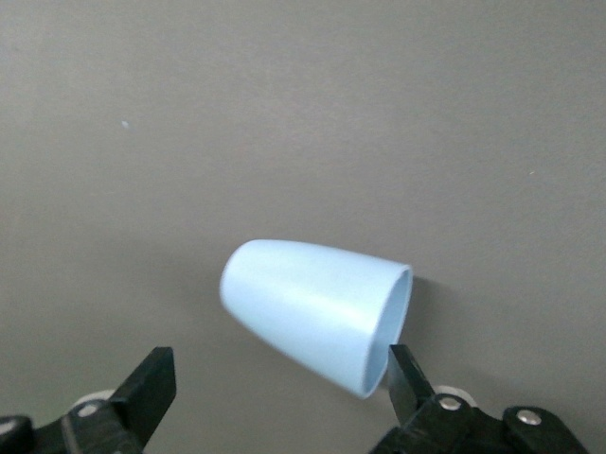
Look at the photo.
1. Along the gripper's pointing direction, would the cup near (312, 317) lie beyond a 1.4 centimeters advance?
yes
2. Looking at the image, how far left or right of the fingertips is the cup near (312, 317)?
right 0.014 meters
